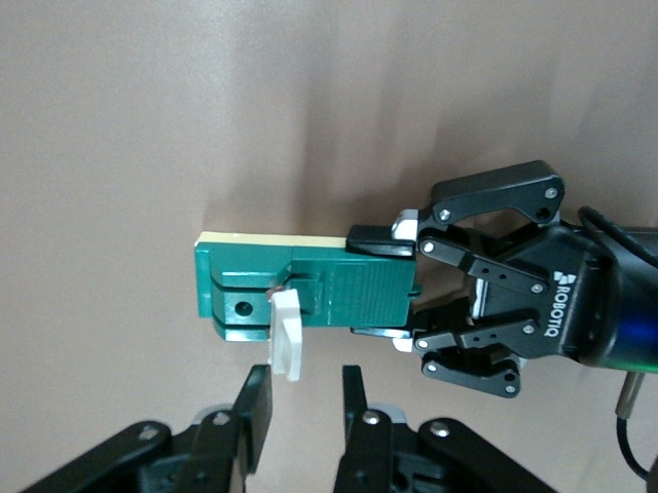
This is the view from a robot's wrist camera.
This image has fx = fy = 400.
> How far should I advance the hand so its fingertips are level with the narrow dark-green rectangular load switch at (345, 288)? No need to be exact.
Approx. 0.05 m
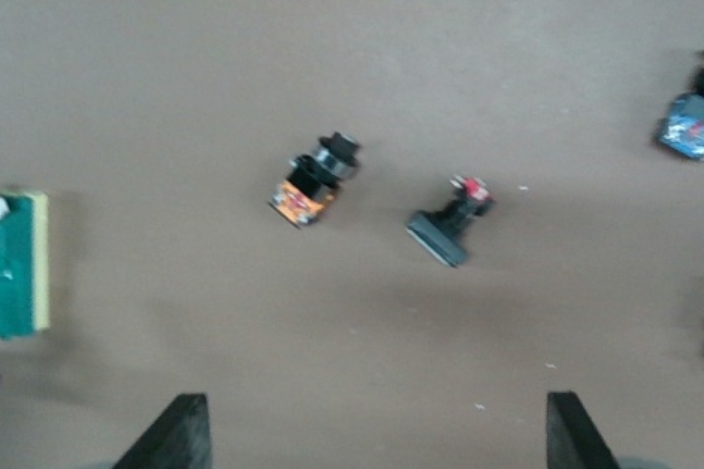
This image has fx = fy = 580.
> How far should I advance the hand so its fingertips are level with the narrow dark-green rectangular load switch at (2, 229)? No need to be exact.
Approx. 0.30 m
